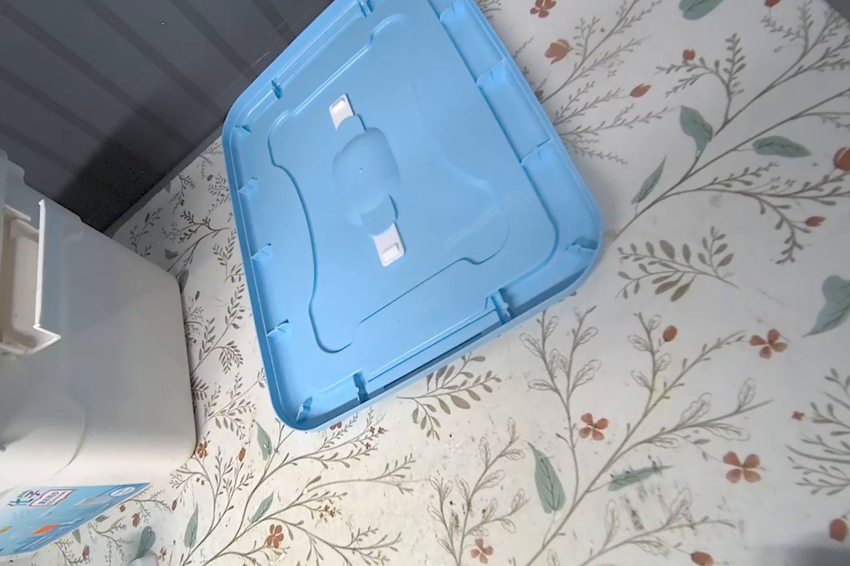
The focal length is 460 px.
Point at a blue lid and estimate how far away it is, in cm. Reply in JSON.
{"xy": [421, 217], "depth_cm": 32.1}
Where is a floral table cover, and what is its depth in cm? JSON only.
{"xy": [777, 407], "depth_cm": 20.3}
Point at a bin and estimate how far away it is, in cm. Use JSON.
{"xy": [1, 407], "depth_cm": 25.7}
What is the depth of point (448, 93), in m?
0.332
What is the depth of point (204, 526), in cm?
36.7
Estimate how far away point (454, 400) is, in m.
0.283
